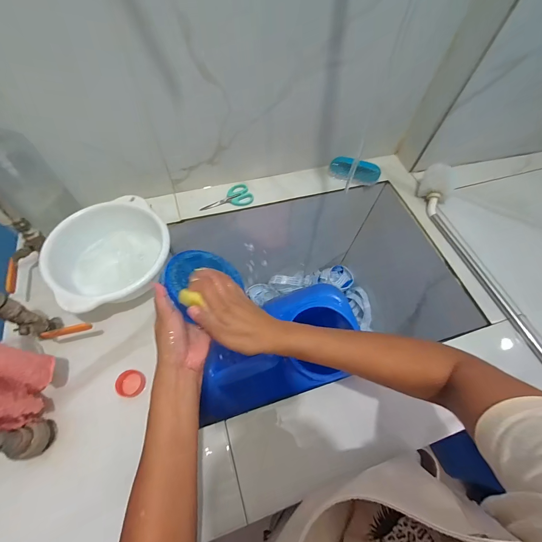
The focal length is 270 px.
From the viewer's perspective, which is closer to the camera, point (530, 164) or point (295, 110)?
point (295, 110)

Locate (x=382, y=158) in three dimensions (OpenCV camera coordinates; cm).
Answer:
(30.3, -30.5, 73.9)

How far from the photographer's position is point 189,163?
0.587 metres

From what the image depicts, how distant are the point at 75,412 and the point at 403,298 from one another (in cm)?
75.4

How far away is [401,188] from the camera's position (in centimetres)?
68.9

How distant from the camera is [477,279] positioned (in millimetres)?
560

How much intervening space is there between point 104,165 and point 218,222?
255 millimetres

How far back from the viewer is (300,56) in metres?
0.467

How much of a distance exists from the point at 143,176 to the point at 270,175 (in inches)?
11.30

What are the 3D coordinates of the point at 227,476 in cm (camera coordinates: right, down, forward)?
(-6.2, 29.4, 39.1)

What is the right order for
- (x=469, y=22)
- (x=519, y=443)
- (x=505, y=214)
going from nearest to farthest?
(x=519, y=443)
(x=469, y=22)
(x=505, y=214)

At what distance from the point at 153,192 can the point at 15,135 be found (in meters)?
0.240

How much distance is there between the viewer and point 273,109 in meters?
0.537

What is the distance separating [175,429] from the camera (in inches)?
11.79

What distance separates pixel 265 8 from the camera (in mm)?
407

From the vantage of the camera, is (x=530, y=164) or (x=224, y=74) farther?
(x=530, y=164)

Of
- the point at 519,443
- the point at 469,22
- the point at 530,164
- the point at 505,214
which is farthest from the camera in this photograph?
the point at 530,164

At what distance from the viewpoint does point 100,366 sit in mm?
467

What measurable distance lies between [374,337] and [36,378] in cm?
44.2

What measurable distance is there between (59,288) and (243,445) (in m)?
0.376

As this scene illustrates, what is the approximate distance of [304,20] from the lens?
0.424 m

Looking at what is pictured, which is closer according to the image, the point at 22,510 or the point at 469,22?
the point at 22,510

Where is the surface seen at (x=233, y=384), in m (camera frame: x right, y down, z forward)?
(-0.062, 0.186, 0.446)
